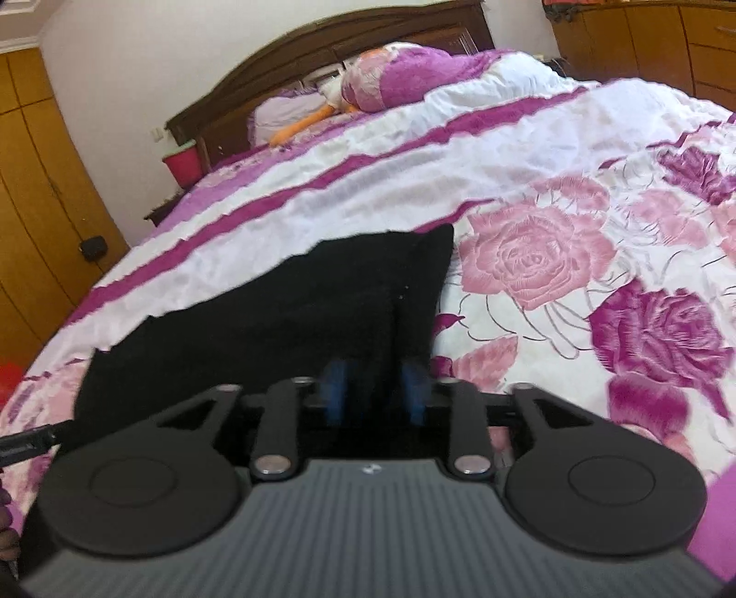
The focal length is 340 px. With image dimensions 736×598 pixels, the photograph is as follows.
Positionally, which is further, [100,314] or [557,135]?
[100,314]

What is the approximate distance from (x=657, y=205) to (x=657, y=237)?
0.055 m

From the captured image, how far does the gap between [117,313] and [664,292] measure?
2.168ft

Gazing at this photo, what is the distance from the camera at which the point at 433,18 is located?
1.526m

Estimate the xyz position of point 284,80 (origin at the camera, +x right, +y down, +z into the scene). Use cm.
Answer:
(-52.3, -119.3, 171.0)

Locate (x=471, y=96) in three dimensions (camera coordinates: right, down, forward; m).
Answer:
(0.202, -0.386, 0.612)

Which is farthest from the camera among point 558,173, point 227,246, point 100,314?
point 100,314

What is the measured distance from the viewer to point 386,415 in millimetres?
131

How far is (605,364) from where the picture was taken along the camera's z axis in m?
0.131

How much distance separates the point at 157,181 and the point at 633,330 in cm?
262.2

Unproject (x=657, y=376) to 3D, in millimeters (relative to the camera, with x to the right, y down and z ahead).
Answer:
(128, 42, 111)

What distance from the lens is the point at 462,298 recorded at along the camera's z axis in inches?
8.12

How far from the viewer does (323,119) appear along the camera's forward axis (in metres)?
1.379

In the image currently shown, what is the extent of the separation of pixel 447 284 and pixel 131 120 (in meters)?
2.578

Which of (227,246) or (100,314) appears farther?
(100,314)

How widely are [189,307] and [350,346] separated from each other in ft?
0.879

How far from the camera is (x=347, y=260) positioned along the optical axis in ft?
0.905

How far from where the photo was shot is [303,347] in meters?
0.180

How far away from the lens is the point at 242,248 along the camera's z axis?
0.408 m

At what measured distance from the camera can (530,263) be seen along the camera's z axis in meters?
0.202

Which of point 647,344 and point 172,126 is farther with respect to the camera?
point 172,126

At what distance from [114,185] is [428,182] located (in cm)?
269.9

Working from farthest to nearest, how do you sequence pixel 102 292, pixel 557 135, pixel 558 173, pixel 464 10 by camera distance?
pixel 464 10
pixel 102 292
pixel 557 135
pixel 558 173
